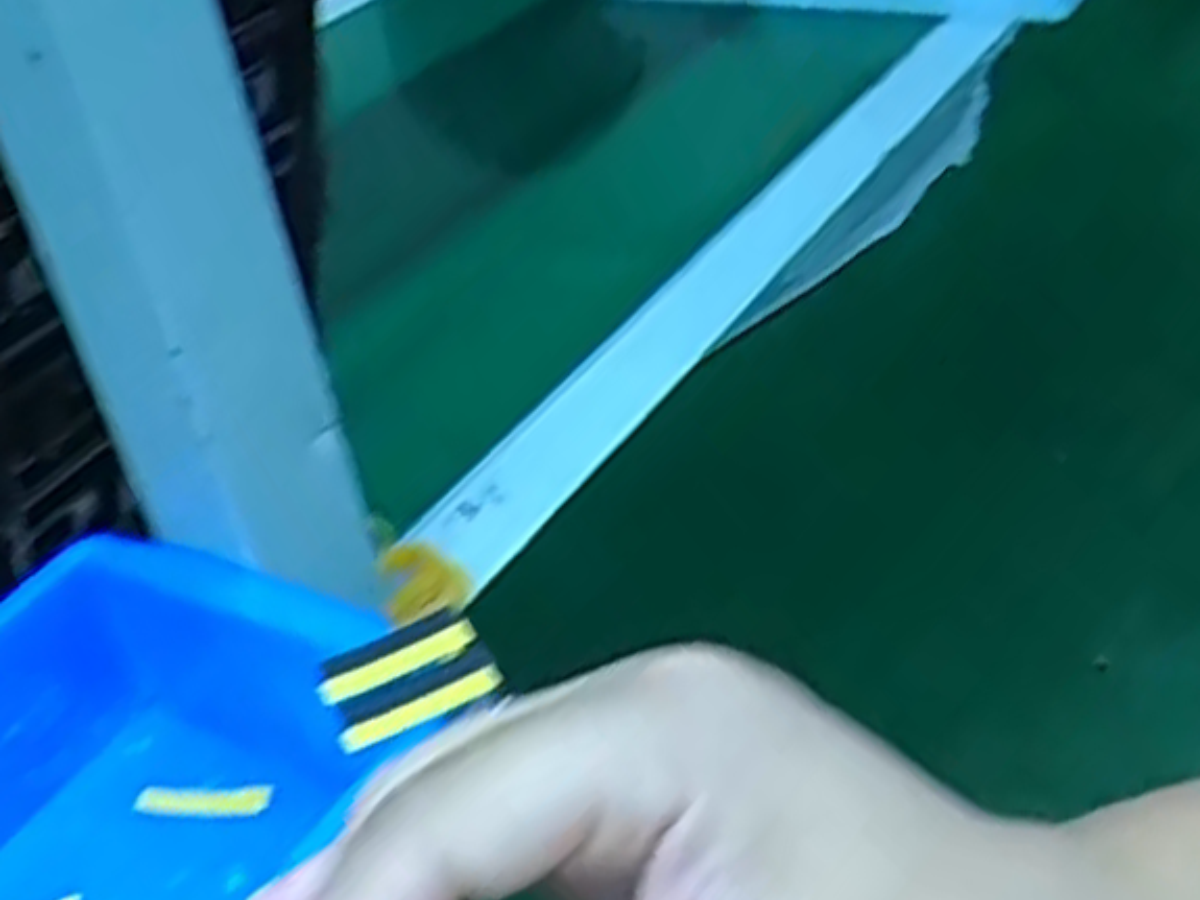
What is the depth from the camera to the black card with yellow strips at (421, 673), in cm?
33.5
